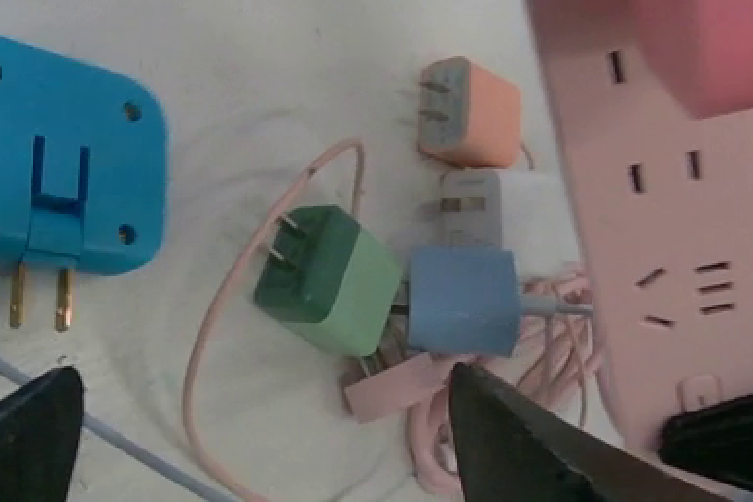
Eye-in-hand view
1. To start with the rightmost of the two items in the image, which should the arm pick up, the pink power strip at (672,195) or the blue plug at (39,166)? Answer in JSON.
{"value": "the pink power strip"}
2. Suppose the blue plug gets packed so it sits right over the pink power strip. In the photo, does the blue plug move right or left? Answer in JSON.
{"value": "right"}
